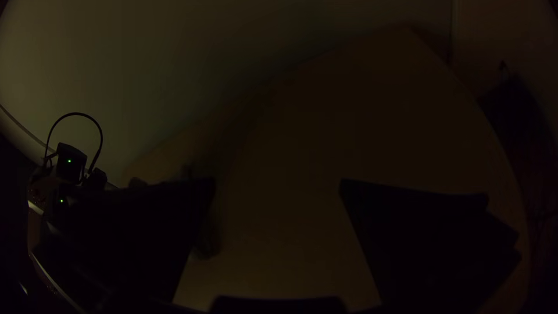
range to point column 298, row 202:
29.7cm
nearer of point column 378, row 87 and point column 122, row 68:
Point column 378, row 87
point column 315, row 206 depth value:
28.0cm
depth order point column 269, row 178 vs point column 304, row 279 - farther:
Point column 269, row 178
